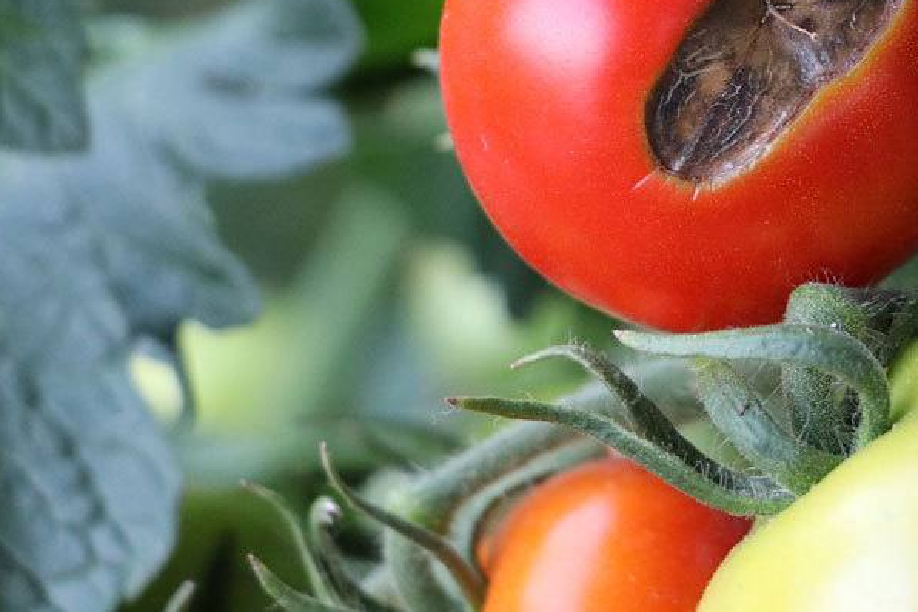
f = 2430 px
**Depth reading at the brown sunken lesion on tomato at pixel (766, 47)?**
It's about 8.4 in away.

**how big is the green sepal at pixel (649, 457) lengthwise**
I'd guess 1.2 in.

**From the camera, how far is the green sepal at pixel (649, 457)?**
I'd say 8.1 in.

